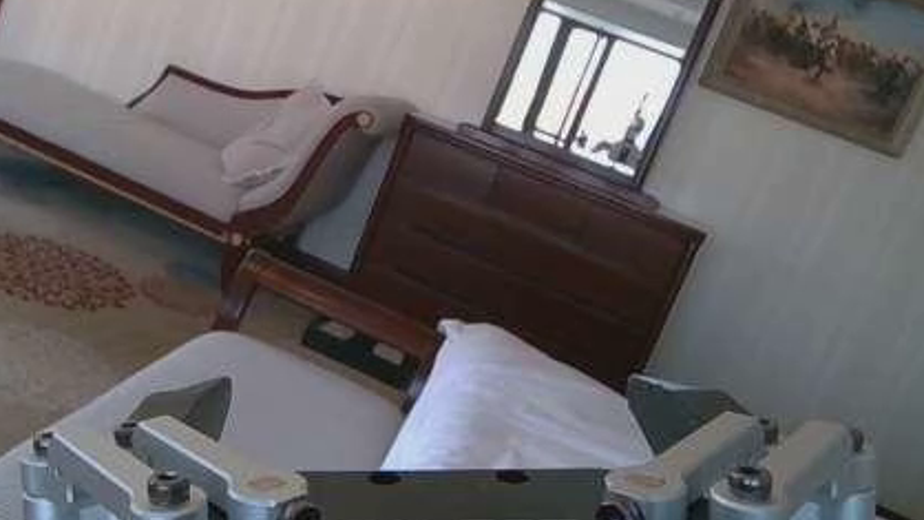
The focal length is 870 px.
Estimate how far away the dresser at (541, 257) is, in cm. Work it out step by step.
True span ≈ 115.0 cm
Opposite edges: (376, 198), (671, 305)
Apparent span = √((671 − 376)² + (305 − 198)²) = 314 px
Distance from the camera = focal length × true span / apparent span = 870 × 115.0 / 314 = 318.6 cm
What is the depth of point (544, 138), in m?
3.62
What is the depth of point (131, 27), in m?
4.00
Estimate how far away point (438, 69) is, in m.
3.72
